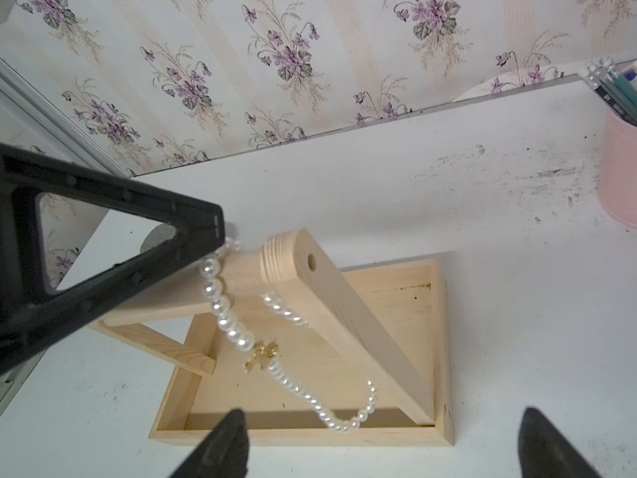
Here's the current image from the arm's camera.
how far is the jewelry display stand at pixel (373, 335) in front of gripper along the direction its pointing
Around 9.3 cm forward.
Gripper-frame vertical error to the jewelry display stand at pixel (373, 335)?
Move 5.9 cm down.
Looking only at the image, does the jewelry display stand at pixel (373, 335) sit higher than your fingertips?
Yes.
